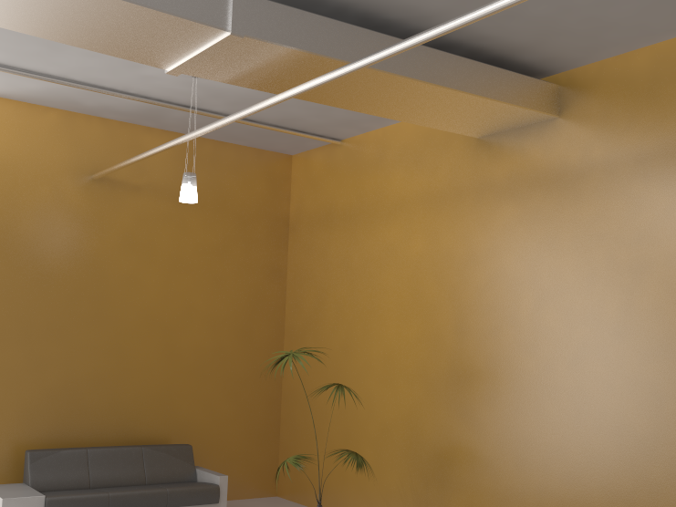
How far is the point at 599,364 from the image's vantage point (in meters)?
6.73

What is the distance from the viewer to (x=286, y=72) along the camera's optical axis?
20.2ft

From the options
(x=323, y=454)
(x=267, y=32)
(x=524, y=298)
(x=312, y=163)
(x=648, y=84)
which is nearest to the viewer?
(x=267, y=32)

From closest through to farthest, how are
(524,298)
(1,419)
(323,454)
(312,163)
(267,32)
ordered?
(267,32) → (524,298) → (1,419) → (323,454) → (312,163)

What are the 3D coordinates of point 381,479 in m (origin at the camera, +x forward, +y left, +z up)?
(8.77, -0.48, -2.46)

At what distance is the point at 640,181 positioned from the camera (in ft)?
21.7

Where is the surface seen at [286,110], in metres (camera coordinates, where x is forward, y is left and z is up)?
(8.83, 0.57, 1.55)

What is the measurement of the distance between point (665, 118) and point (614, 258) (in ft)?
3.84

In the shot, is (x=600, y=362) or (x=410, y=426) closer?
(x=600, y=362)

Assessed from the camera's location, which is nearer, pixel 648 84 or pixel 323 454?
pixel 648 84

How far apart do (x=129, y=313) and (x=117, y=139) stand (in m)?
2.04

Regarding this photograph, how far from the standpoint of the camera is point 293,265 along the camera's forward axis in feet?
34.8

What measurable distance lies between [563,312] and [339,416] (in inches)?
133

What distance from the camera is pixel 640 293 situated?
21.3 ft

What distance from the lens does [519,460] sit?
7285mm

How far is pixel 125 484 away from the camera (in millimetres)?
8648

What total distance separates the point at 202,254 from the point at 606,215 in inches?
198

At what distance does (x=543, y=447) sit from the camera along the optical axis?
710 cm

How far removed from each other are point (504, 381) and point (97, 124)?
5.39 meters

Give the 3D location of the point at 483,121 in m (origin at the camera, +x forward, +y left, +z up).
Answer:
(7.51, -1.33, 1.21)

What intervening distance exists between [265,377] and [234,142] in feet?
9.99

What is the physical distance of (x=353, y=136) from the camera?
9.80 m
